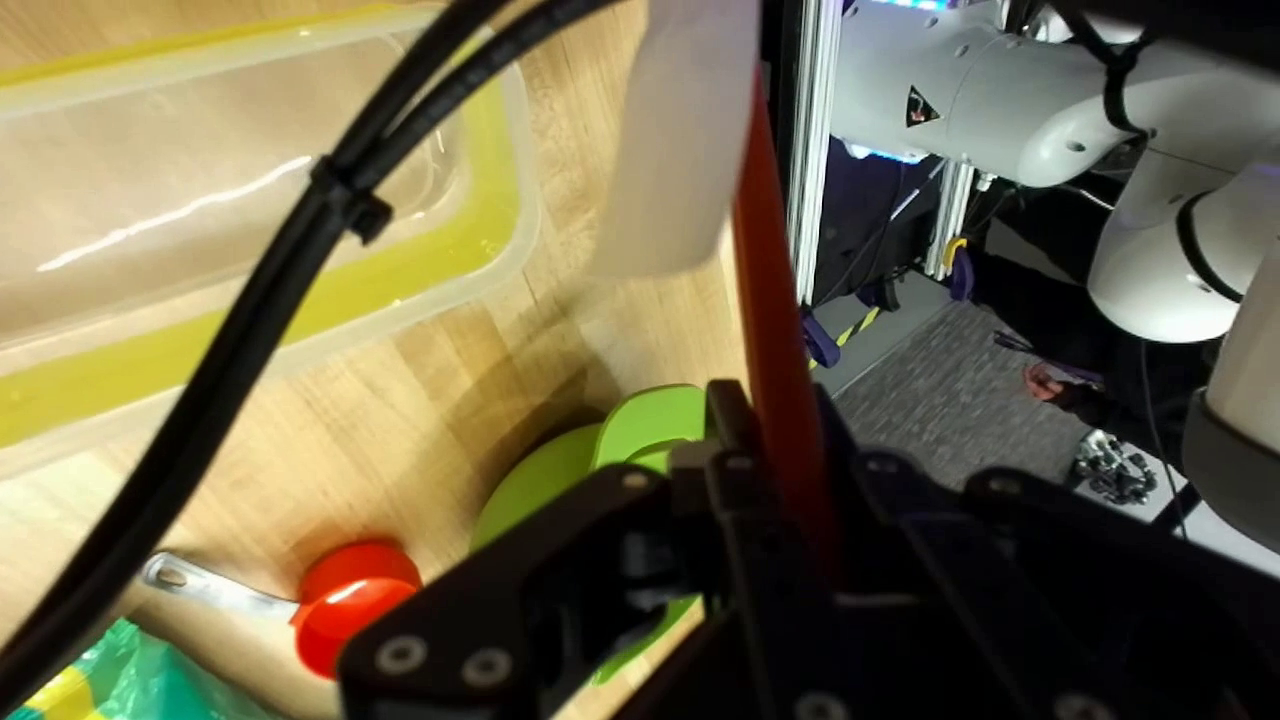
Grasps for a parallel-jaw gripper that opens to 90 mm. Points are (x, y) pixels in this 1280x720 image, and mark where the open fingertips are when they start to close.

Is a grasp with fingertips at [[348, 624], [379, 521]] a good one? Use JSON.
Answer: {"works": true}

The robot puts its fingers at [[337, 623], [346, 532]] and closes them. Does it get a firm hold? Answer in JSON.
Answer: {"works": true}

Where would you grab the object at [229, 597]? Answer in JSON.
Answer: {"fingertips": [[268, 627], [389, 528]]}

